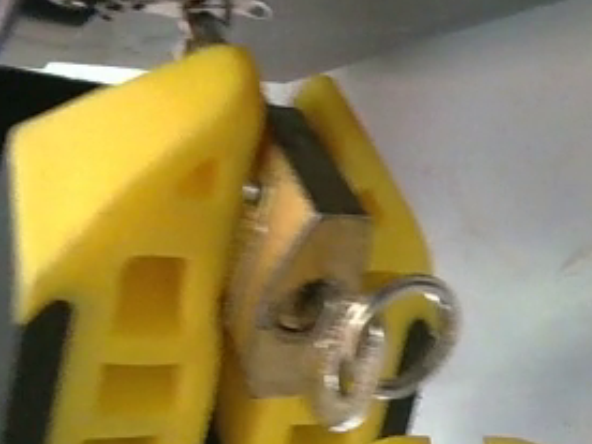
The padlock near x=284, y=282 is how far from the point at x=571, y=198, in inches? 3.8 inches
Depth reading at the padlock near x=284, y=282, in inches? 4.0 inches
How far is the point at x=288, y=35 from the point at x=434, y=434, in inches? 4.9 inches
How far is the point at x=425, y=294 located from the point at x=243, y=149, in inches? 1.4 inches
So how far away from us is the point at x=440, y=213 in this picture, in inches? 9.1 inches
